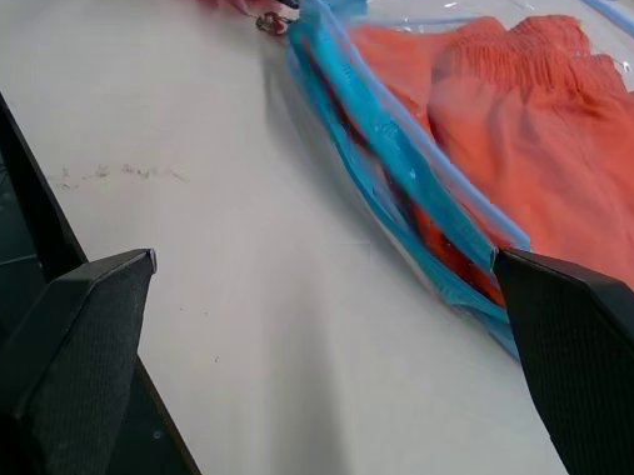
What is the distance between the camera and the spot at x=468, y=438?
16.7 cm

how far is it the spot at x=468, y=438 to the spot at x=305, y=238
9.6 cm

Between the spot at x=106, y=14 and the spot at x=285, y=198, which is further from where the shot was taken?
The spot at x=106, y=14

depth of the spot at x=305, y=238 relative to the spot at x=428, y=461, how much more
5.1 cm

